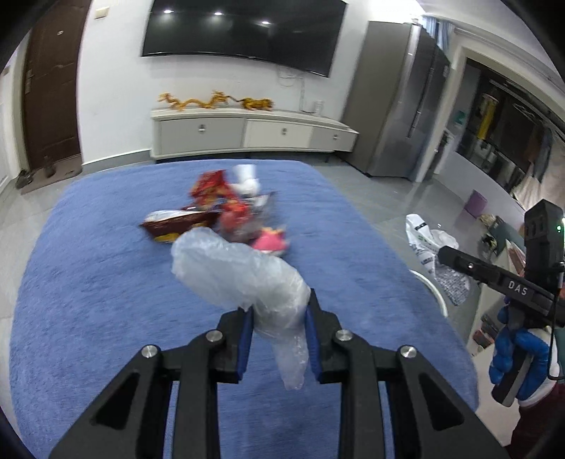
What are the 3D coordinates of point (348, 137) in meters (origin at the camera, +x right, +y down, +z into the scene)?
(0.671, -0.980, 1.891)

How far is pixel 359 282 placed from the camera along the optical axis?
0.870 ft

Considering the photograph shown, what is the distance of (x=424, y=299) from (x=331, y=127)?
183.1cm

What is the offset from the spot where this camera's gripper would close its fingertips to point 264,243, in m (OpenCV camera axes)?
(-0.017, -0.029, 0.114)

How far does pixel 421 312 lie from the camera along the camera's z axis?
0.242 meters

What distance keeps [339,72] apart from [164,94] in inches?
63.57

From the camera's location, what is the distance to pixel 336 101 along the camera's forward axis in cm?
185.4

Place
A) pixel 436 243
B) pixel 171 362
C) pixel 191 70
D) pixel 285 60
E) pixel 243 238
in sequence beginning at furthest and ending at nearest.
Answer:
pixel 285 60 → pixel 191 70 → pixel 243 238 → pixel 436 243 → pixel 171 362

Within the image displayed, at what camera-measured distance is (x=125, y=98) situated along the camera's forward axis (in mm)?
953

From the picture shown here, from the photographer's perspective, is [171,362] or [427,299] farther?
[427,299]

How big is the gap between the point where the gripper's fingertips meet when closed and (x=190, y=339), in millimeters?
107

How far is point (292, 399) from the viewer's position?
5.83 inches

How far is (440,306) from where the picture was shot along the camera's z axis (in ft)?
1.750

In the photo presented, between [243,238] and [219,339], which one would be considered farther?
[243,238]

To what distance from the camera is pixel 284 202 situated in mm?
367

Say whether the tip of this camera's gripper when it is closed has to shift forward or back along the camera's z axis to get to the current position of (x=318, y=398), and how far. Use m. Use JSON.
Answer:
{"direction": "forward", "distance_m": 0.020}

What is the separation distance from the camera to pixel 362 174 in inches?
78.81

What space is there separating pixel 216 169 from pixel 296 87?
167.2cm

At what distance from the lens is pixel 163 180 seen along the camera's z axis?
13.76 inches

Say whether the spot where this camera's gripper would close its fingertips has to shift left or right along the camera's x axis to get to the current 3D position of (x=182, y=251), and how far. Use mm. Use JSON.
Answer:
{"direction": "left", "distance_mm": 46}

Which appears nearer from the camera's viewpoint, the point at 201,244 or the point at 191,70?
the point at 201,244

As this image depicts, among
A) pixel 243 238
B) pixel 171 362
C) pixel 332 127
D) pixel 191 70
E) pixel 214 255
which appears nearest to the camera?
pixel 171 362

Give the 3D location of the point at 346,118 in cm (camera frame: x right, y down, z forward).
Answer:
(70.9, -125.9, 196.7)

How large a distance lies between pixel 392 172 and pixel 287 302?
2.491 m

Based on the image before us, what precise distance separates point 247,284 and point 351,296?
18.8cm

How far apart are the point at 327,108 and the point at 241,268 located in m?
2.265

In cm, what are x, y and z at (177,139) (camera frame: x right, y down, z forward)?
(-64.1, -61.6, 115.6)
